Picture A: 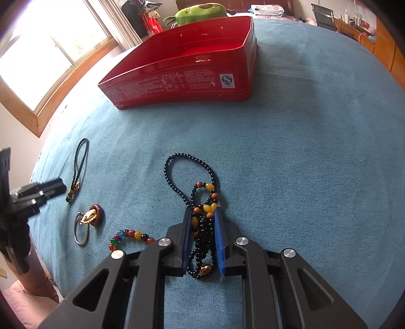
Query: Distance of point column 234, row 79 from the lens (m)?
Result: Close to 0.143 metres.
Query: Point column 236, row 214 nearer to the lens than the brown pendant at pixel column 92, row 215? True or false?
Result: true
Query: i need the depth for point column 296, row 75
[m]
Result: Estimated at 0.164 metres.
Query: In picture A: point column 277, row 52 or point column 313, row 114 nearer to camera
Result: Point column 313, row 114 is in front.
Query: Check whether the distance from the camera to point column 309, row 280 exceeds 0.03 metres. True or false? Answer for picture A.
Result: true
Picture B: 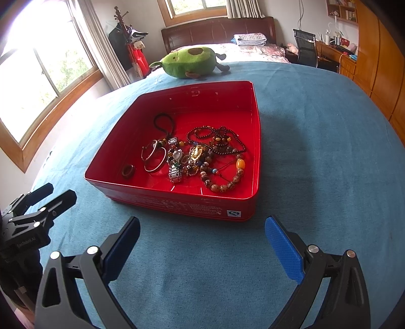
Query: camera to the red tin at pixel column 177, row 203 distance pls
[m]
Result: Roughly 0.164 metres from the viewpoint.
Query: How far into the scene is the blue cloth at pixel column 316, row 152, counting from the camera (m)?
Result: The camera is 0.206 metres from the blue cloth at pixel column 316, row 152.
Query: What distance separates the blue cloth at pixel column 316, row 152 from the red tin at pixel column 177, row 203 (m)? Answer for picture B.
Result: About 0.231 metres.
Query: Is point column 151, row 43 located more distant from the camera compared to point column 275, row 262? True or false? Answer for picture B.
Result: true
